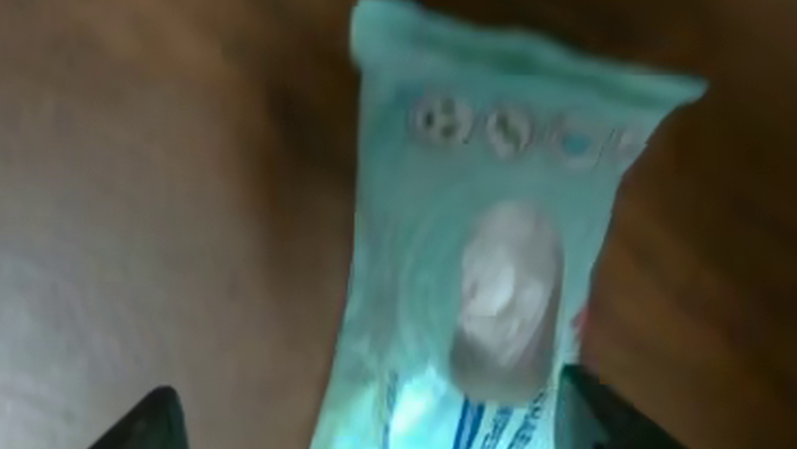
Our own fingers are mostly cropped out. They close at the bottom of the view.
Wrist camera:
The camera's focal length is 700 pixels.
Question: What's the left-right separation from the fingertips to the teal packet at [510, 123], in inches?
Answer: Right: 1.4 inches.

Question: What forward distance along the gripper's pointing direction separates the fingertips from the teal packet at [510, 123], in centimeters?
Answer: 7.6 centimeters.

